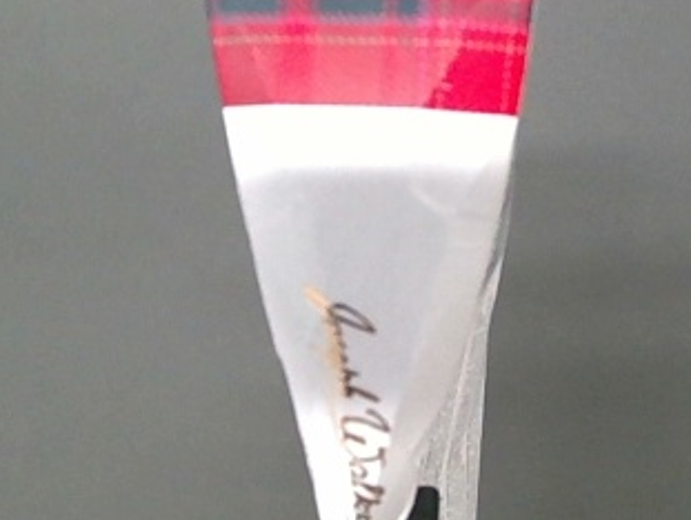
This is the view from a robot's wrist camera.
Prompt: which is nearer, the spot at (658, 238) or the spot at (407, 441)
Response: spot at (407, 441)

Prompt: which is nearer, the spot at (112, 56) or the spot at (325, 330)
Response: spot at (325, 330)

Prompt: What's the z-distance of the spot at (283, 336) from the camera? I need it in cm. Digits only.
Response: 12

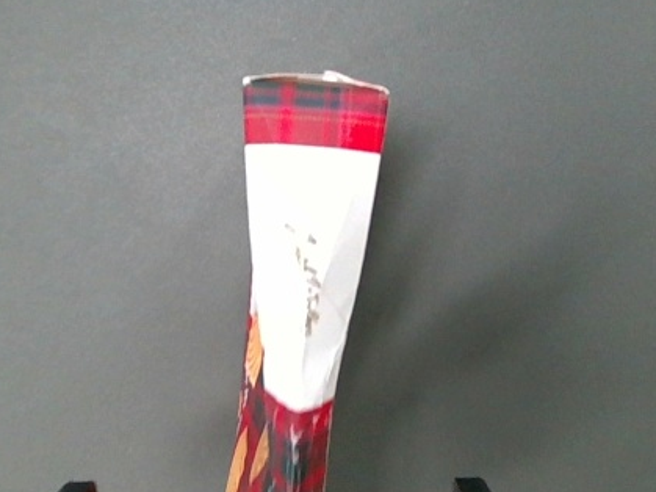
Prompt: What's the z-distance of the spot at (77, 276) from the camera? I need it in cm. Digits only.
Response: 28

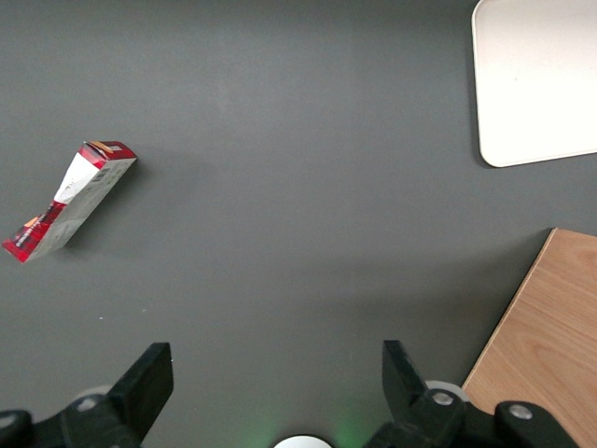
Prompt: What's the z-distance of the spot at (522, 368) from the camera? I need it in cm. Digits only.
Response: 57

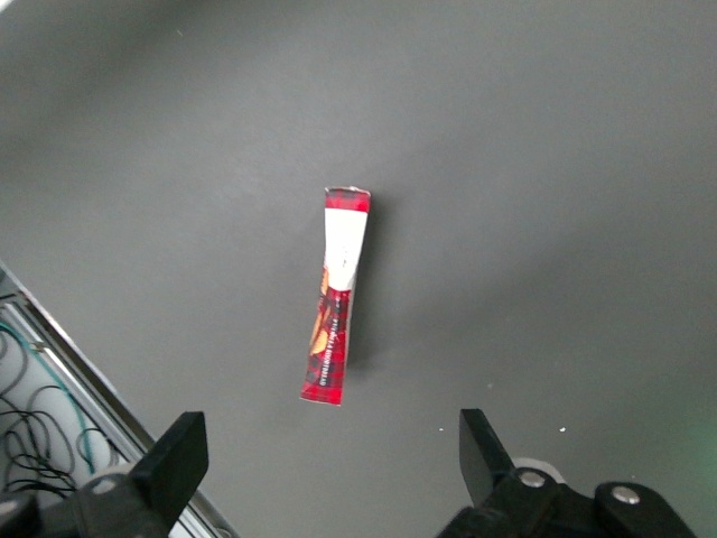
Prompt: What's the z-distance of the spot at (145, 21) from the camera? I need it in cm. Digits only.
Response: 47

